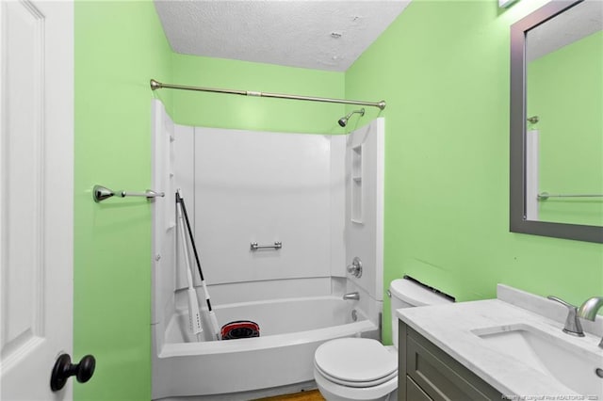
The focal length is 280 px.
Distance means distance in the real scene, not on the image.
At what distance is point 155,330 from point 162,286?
0.26m

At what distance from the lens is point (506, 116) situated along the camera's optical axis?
1125mm

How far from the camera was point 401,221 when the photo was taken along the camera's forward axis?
6.03 ft

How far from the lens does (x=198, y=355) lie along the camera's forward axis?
1691 millimetres

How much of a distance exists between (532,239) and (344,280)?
6.02 ft

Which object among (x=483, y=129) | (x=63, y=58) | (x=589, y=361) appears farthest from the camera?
(x=483, y=129)

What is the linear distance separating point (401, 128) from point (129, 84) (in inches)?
60.7

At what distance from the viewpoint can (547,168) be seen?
99 cm

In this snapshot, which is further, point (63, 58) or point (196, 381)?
point (196, 381)

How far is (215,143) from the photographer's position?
245 centimetres

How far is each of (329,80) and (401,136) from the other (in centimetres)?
124

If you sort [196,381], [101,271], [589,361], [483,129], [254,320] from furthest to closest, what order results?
[254,320]
[196,381]
[483,129]
[101,271]
[589,361]

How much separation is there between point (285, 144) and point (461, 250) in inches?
67.4

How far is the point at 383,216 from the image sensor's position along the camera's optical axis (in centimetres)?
204

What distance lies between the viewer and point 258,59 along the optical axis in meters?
2.51

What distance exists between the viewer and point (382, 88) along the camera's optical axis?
2062 mm

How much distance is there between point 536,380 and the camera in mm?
643

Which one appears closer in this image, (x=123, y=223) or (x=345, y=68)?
(x=123, y=223)

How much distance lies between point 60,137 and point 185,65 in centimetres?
216

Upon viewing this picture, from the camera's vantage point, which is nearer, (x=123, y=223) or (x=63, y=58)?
(x=63, y=58)

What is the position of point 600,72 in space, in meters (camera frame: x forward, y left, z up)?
(0.84, -0.89, 0.38)

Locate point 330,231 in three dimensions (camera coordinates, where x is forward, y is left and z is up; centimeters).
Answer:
(270, -27, -29)

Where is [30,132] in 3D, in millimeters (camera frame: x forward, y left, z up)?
(508, 486, 123)
